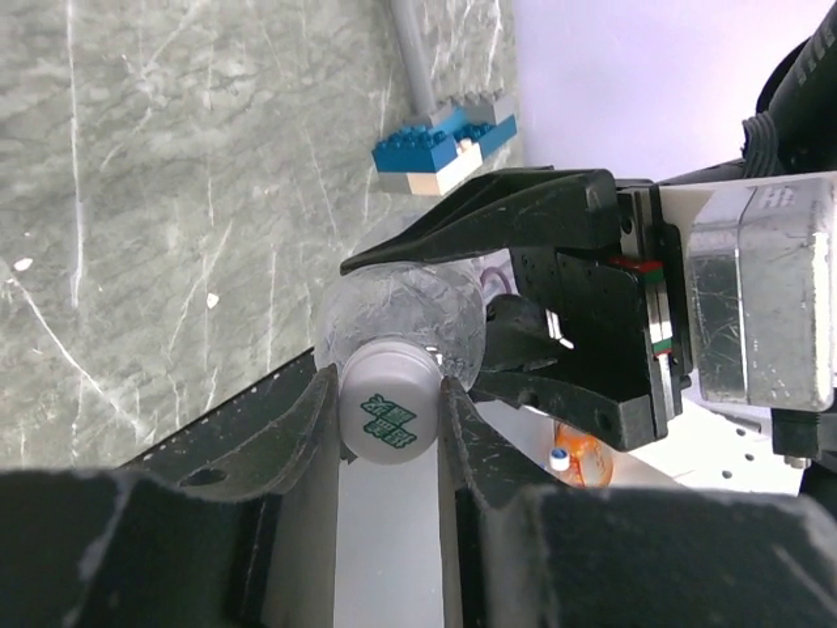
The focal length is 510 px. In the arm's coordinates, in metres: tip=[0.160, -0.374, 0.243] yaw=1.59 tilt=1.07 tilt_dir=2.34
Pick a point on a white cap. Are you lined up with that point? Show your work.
White cap: at (390, 382)
Spot straight below the gripper: (396, 378)
Offset right in the picture ≈ -0.013 m
Offset up in the picture ≈ 0.004 m
Picture right, in the arm's axes = (cos(yaw), sin(yaw)) = (cos(1.59), sin(1.59)) = (-0.019, 1.000)
Picture up, in the arm's axes = (-sin(yaw), cos(yaw)) = (-1.000, -0.019)
Move = offset right · picture right + offset up · picture up = -0.013 · (-0.019, 1.000) + 0.004 · (-1.000, -0.019) = (-0.004, -0.013) m
New position = tip + move = (0.160, -0.374) + (-0.004, -0.013) = (0.156, -0.387) m
Length of the move = √((-0.004)² + (-0.013)²) = 0.014 m
Lined up (within 0.02 m)? 0.014 < 0.02, so yes
